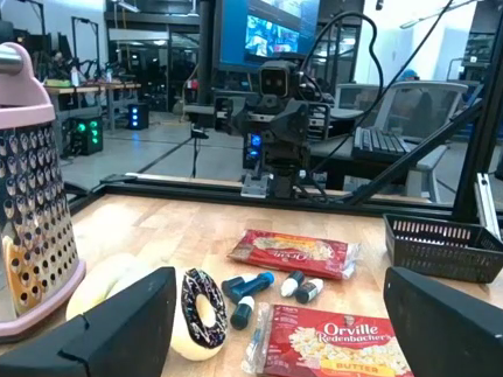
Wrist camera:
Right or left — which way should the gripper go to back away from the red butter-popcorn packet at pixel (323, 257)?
left
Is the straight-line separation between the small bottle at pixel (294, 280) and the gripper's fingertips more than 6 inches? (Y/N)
Y
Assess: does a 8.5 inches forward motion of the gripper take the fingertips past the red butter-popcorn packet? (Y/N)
N
